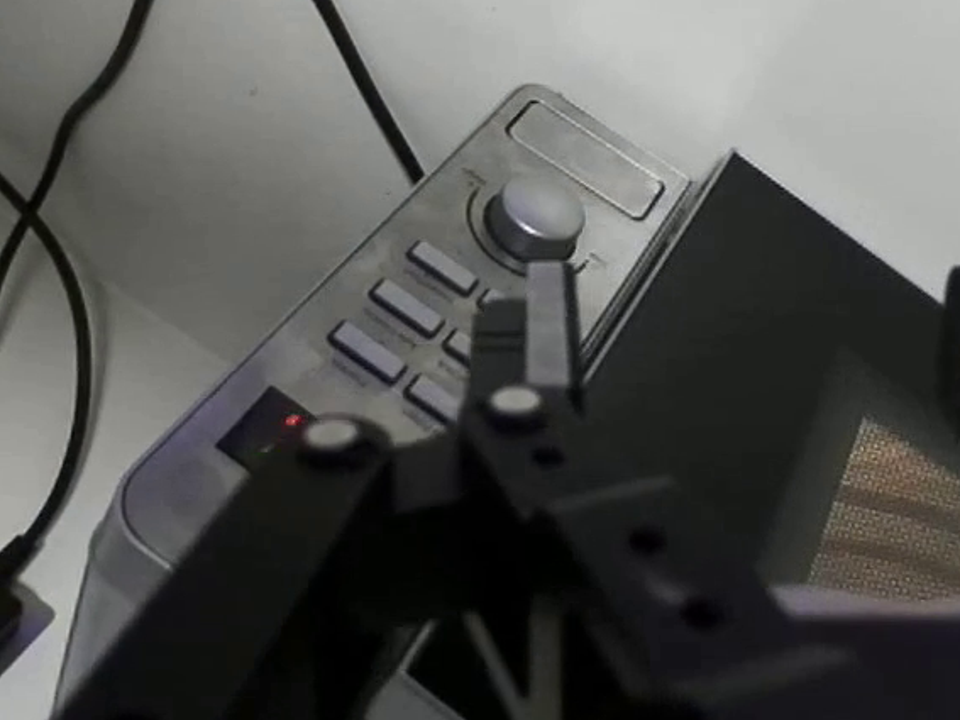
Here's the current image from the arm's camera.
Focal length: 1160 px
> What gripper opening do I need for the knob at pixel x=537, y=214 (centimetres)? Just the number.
3.4
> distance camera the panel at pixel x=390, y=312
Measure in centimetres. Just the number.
34.8
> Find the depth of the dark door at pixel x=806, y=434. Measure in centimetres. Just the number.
37.1
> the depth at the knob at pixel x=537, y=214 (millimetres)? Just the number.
386
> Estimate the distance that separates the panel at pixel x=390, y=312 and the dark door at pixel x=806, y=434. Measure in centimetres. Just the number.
13.9
